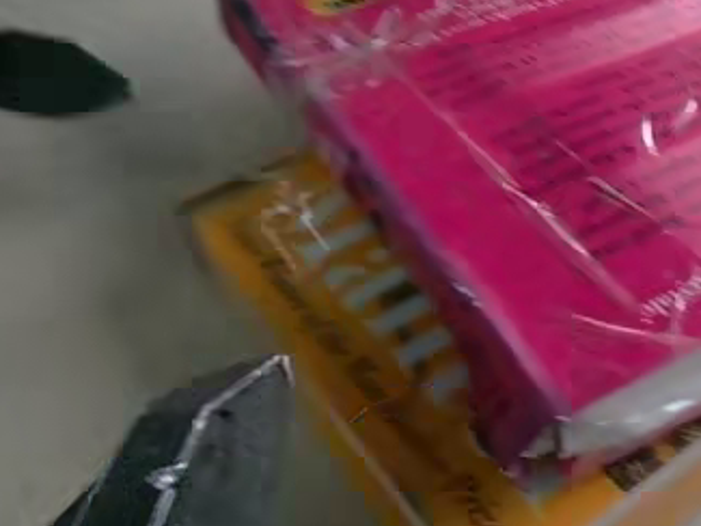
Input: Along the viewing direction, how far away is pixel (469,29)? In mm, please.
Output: 240 mm
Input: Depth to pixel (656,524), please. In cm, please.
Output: 18.2 cm
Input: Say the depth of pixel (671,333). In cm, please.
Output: 15.4 cm
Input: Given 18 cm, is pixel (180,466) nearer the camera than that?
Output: Yes
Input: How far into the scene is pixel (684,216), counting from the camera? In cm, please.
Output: 17.5 cm
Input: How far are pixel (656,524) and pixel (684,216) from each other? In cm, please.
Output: 6.9 cm
